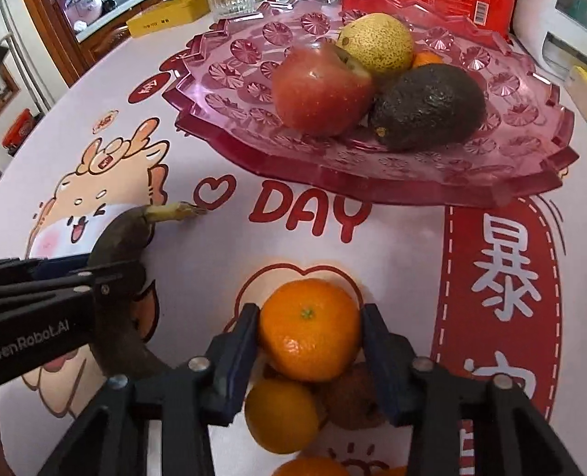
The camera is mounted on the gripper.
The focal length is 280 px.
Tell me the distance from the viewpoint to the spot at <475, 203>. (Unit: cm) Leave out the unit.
8
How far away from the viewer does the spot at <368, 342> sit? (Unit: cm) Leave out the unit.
10
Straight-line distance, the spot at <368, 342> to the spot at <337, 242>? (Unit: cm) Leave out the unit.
7
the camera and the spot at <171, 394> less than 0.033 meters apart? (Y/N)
N
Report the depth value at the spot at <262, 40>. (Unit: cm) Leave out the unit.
20
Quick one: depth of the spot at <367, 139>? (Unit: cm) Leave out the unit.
18
